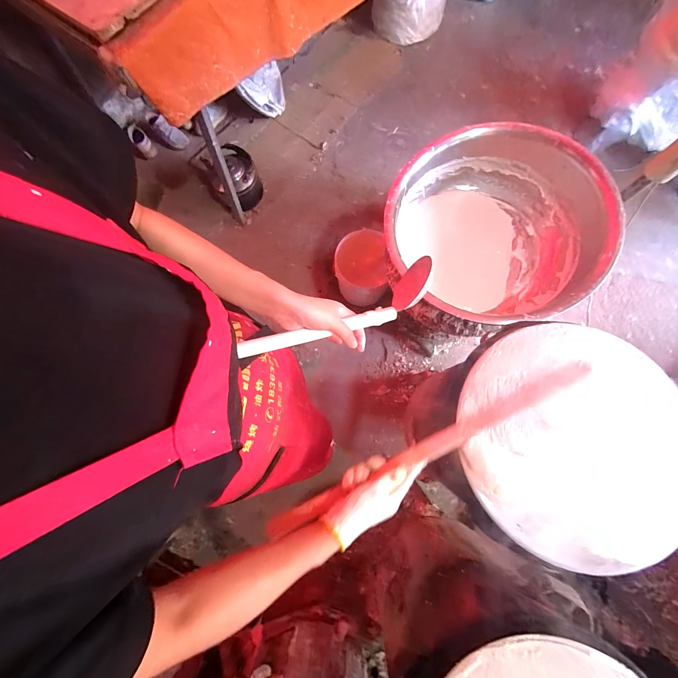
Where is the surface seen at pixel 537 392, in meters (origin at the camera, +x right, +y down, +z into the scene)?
(0.326, 0.088, 0.486)

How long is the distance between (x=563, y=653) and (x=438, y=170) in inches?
39.79

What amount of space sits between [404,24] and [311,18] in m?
0.960

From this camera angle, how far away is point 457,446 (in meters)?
0.468

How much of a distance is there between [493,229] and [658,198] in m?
1.348

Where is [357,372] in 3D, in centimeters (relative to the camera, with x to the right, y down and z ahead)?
(8.5, 15.3, 134.5)

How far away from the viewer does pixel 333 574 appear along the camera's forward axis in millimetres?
1150

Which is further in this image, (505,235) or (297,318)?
(505,235)

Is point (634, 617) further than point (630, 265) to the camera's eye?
No

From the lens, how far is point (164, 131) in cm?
159.5

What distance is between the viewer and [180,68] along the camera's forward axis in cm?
85.9

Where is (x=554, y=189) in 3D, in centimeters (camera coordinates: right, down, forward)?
(58.2, -40.2, 79.7)

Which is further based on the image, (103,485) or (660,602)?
(660,602)

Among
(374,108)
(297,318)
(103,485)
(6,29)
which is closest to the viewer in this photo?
(103,485)

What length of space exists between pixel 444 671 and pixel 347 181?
5.688ft

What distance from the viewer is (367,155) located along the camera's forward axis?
62.05 inches

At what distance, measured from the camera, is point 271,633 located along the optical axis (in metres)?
0.835

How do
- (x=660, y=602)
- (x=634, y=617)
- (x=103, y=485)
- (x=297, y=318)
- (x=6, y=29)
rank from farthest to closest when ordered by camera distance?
1. (x=6, y=29)
2. (x=634, y=617)
3. (x=660, y=602)
4. (x=297, y=318)
5. (x=103, y=485)

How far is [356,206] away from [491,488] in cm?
141.2

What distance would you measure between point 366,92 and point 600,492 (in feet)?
6.699

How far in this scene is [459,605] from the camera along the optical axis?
1.744ft

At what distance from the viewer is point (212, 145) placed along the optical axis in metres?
1.126

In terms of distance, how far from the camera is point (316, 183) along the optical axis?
1.573 metres
